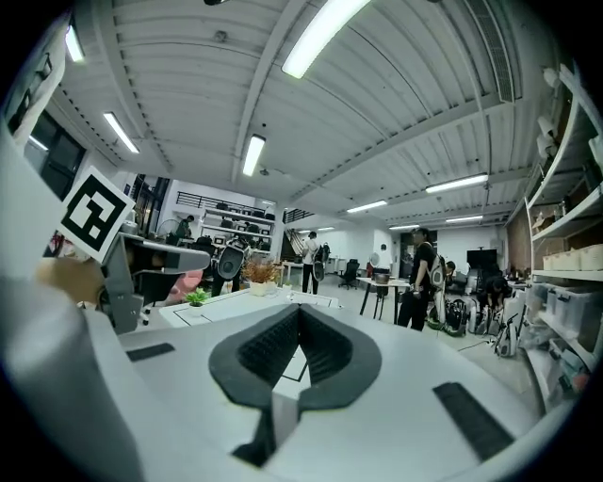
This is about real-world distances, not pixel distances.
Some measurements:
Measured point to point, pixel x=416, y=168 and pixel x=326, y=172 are 6.1 ft apart.
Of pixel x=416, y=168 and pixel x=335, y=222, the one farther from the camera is pixel x=335, y=222.
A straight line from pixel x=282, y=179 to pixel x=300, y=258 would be 7.3 ft long.
